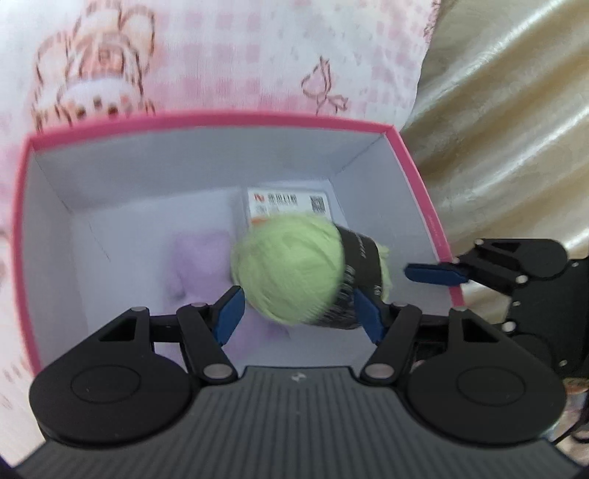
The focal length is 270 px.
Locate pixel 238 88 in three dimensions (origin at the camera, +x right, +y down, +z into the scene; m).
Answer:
(-0.049, -0.116, 0.206)

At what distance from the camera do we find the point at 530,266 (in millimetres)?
130

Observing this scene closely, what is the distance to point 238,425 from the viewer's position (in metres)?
0.043

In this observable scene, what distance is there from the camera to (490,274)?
15.9cm

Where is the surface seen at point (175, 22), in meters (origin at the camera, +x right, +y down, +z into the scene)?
(-0.089, -0.149, 0.144)

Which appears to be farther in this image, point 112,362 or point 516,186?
point 516,186

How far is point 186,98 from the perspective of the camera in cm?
18.4

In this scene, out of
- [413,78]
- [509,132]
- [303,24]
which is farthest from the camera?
[509,132]

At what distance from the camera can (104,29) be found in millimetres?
112

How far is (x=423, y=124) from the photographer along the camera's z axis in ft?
1.854

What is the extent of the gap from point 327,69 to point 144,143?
7.54 inches

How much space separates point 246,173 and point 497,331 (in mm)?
232

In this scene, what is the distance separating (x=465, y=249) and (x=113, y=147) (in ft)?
1.928

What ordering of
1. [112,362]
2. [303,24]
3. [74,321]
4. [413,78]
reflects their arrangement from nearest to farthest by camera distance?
[112,362]
[74,321]
[303,24]
[413,78]

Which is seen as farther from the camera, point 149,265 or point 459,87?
point 459,87

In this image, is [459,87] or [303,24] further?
[459,87]

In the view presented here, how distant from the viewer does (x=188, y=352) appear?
0.223 ft

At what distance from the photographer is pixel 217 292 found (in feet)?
0.575

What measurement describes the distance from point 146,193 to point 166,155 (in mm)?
51

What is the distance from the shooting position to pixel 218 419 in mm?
44

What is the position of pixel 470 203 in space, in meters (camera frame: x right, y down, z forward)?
(0.353, -0.050, 0.479)

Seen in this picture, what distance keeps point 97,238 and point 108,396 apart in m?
0.178

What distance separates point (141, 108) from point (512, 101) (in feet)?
1.999
